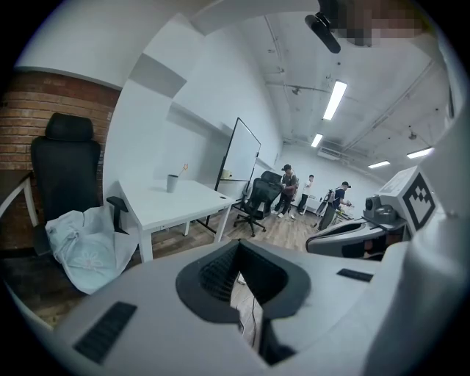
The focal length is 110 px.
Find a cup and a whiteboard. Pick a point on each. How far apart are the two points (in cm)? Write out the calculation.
Cup: pixel (172, 179), depth ≈ 69.5 cm
Whiteboard: pixel (244, 147), depth ≈ 174.5 cm
Gap across the image ≈ 81.2 cm
Depth gap = 174.5 - 69.5 = 105.0 cm
Straight-line distance = sqrt(gap across the image^2 + depth gap^2) = sqrt(81.2^2 + 105.0^2) = 132.7 cm
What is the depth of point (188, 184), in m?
1.049
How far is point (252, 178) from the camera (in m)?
3.274
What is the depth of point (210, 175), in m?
1.772
